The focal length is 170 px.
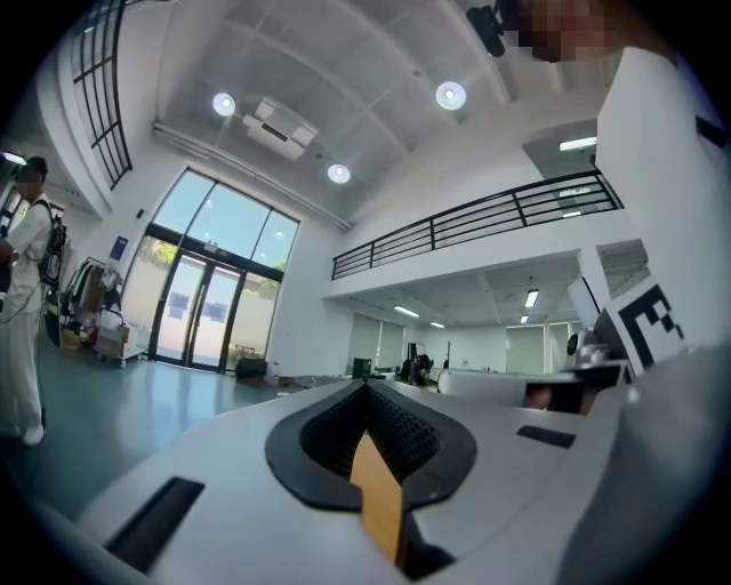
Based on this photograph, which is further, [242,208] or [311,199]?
[311,199]

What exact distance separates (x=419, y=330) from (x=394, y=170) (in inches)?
231.27

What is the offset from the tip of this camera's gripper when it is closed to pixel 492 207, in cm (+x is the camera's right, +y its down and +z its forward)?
(196.3, -145.4, 196.7)

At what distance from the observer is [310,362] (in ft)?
13.301

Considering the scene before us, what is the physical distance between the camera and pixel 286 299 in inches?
150.95

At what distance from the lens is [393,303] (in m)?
4.857

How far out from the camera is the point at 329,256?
15.672 feet

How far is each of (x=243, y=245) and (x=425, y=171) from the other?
14.362 feet

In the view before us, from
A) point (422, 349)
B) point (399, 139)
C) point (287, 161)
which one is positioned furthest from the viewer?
point (422, 349)

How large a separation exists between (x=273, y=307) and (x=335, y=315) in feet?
5.419

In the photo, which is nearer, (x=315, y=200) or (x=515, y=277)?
(x=515, y=277)

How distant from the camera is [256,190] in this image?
3.388 metres

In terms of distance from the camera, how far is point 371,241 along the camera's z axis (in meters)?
3.763

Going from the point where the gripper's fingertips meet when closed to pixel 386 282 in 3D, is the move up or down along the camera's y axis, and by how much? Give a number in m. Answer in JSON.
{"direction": "up", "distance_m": 0.353}

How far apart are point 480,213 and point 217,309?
5.136 meters

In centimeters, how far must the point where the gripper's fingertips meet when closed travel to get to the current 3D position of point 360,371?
495.7

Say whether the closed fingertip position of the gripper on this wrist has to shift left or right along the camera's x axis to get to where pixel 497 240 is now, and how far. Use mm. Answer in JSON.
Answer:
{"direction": "right", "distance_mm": 1726}

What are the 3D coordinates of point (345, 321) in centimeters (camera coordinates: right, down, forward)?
(-49.9, 64.3, 497.3)

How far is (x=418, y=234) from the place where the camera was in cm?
300.2

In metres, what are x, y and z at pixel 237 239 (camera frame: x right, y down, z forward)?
(-2.846, -1.369, 3.306)

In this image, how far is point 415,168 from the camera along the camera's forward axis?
131.70 inches

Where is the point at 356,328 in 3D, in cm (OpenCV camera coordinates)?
(-18.1, 90.8, 535.9)

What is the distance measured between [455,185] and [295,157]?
11.150 feet

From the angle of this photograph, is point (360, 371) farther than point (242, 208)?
Yes

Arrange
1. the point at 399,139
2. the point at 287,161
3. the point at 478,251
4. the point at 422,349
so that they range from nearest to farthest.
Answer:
1. the point at 478,251
2. the point at 399,139
3. the point at 287,161
4. the point at 422,349

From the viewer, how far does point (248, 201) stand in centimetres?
349.0

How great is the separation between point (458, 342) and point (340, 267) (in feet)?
16.291
